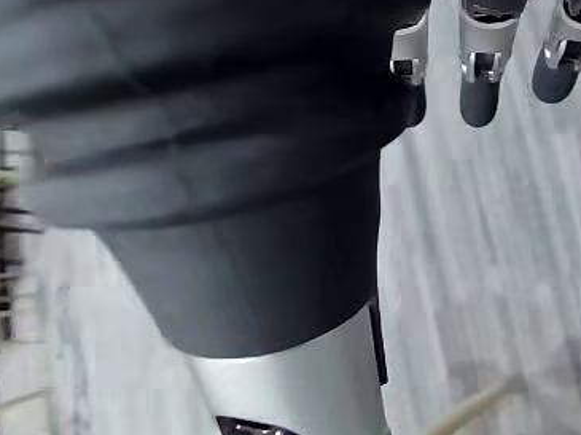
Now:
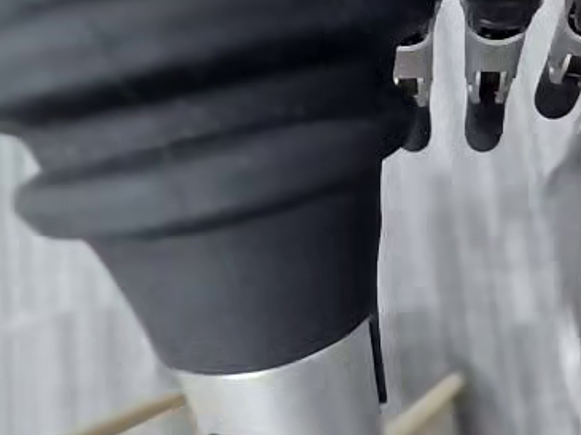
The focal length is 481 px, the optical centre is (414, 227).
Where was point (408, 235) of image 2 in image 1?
out of view
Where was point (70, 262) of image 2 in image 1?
hidden
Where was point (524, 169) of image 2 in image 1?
out of view
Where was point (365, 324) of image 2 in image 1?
on the gripper
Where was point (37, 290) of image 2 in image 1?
hidden
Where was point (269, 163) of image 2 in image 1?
on the gripper
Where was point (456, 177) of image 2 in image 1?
out of view
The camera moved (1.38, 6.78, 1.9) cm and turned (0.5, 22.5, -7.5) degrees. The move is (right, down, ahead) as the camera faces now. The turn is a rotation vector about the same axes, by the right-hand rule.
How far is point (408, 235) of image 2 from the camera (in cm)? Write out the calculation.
Match in image 1: out of view, so can't triangulate
Estimated depth ≈ 70.6 cm
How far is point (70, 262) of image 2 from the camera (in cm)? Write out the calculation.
Match in image 1: hidden, so can't triangulate
Estimated depth ≈ 96.6 cm
